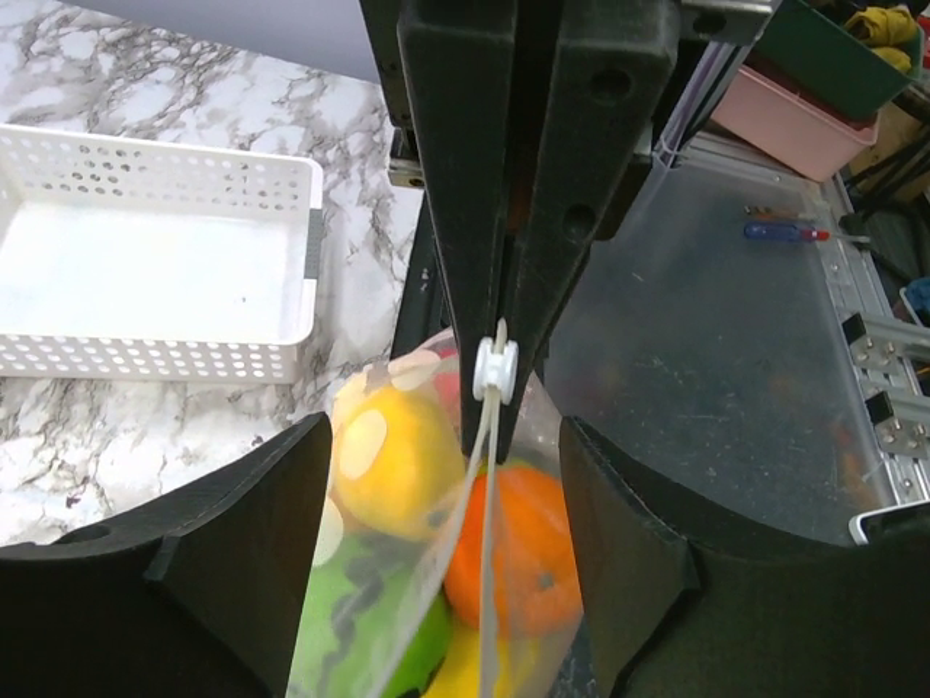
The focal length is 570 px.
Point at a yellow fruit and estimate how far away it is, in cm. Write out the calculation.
Location: (398, 461)
Edges: (367, 525), (426, 397)
Size in the image = sqrt((426 - 367)^2 + (525 - 397)^2) = 141 px
Real size ≈ 5.5 cm
Distance from the camera = focal length * real size / size in the image = 570 * 5.5 / 141 = 22.2 cm
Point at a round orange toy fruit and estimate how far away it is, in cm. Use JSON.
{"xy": [538, 595], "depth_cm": 23.4}
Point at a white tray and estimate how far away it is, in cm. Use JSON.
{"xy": [160, 261], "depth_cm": 53.7}
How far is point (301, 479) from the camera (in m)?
0.121
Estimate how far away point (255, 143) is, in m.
0.648
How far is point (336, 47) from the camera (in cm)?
73.8
